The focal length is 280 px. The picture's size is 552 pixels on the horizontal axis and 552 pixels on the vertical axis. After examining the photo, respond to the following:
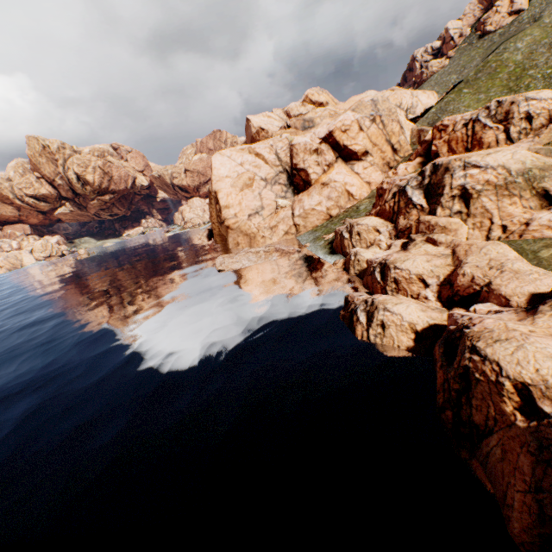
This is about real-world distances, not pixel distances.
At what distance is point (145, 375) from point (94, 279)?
4601 cm

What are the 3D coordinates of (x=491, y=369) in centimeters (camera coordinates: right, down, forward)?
(766, 333, 983)

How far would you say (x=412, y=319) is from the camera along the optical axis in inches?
664

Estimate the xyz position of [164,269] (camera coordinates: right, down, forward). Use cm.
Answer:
(-2080, -120, 5141)

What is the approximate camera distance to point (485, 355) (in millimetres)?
10125

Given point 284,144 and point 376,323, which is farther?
point 284,144

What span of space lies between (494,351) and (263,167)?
59324mm

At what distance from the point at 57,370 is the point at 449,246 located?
34191 millimetres

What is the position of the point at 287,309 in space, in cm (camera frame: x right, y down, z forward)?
(106, 301, 2502)

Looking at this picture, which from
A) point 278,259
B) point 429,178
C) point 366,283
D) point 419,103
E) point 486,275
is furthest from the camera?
point 419,103

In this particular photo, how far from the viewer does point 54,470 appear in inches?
541

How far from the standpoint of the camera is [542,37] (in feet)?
212

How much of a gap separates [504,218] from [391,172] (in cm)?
3738

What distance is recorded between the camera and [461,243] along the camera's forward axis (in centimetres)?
2114

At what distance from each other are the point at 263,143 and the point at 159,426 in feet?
205

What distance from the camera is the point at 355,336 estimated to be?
61.9ft

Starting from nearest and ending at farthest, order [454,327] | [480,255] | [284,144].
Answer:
[454,327] < [480,255] < [284,144]

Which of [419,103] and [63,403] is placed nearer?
[63,403]

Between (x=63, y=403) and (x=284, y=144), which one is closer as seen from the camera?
(x=63, y=403)

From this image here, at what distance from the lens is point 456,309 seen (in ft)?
57.6

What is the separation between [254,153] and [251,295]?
4309 centimetres

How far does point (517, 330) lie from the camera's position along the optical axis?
33.4 feet

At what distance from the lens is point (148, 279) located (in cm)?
4688
